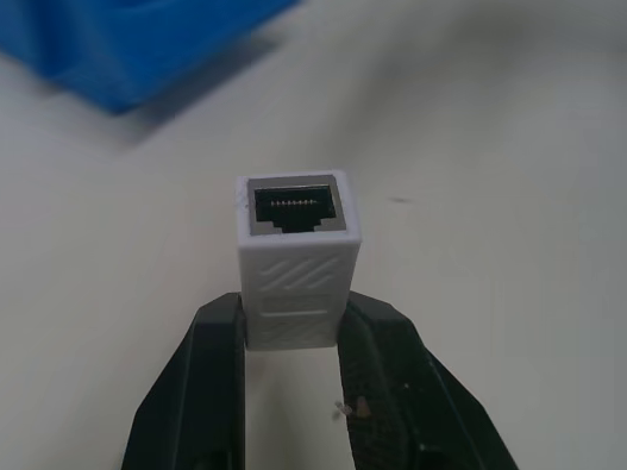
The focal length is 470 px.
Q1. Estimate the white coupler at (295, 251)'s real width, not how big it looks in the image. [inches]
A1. 0.8 inches

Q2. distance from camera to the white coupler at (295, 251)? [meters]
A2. 0.081 meters

